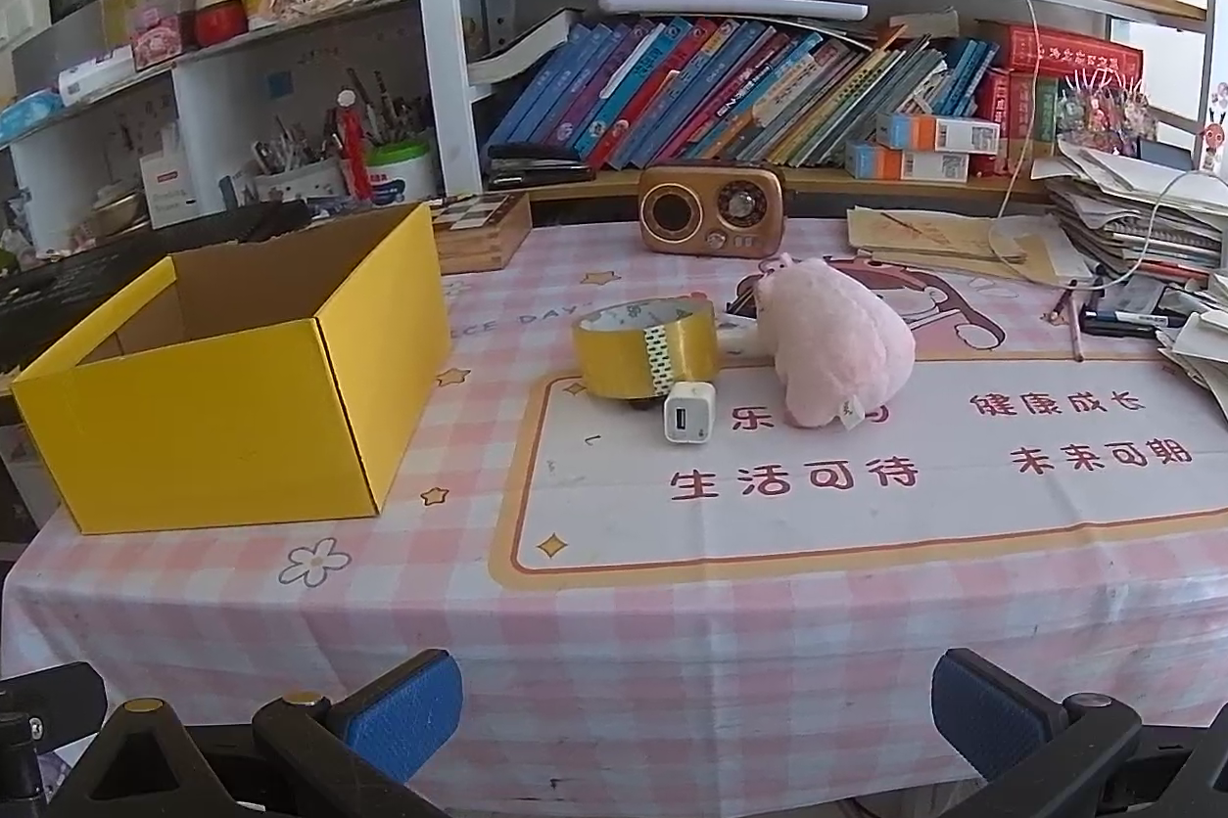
Query: Suppose a depth sensor read the brown retro radio at pixel (712, 209) as exactly as far away as the pink plush pig at pixel (834, 356), and the reading for the pink plush pig at pixel (834, 356) was accurate. Was the reading for the brown retro radio at pixel (712, 209) too low or too high?
Result: Too low
Query: With y pointing up, when moving the mouse from the pink plush pig at pixel (834, 356) to the brown retro radio at pixel (712, 209), is the vertical offset positive or negative?
Result: Positive
Query: Using a camera frame where z increases straight out from the lens, is the z value of the brown retro radio at pixel (712, 209) smaller than that of the small white charger cube at pixel (689, 425)?
Result: No
Query: Between the open yellow cardboard box at pixel (232, 410) and the image centre, which has the smaller pixel x-coordinate, the object or the centre?
Result: The object
